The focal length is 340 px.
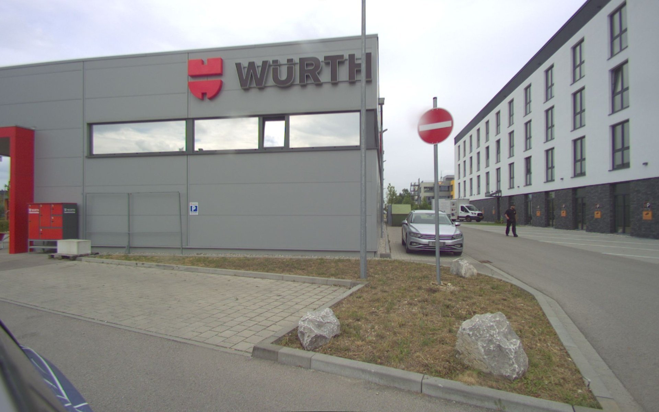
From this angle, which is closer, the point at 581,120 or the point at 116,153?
the point at 116,153

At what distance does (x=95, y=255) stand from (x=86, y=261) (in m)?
0.92

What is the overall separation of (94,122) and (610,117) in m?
25.8

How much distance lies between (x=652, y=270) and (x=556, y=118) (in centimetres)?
2187

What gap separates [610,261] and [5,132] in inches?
766

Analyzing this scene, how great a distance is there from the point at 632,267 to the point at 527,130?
90.2 ft

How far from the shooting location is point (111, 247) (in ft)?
38.9

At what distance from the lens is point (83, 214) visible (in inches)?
468

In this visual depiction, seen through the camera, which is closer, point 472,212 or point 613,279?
point 613,279

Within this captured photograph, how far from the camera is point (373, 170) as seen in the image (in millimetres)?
10317

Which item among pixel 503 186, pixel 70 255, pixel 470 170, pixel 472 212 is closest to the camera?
pixel 70 255

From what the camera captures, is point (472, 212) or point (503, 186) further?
point (472, 212)

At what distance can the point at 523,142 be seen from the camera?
3194cm

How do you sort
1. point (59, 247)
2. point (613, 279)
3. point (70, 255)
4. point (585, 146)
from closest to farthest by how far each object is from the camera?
point (613, 279)
point (70, 255)
point (59, 247)
point (585, 146)

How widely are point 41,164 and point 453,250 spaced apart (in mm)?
14657

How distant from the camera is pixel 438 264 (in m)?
8.34

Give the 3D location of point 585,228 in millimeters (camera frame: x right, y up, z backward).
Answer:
(17310, -1536, -22745)

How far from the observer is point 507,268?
851 centimetres

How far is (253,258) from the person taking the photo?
977 cm

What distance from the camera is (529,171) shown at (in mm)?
30917

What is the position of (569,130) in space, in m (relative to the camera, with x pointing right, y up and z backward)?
(17.25, 5.11, -24.13)

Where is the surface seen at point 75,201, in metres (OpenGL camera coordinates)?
(-8.75, 0.11, -12.06)

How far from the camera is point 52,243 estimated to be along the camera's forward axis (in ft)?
39.9
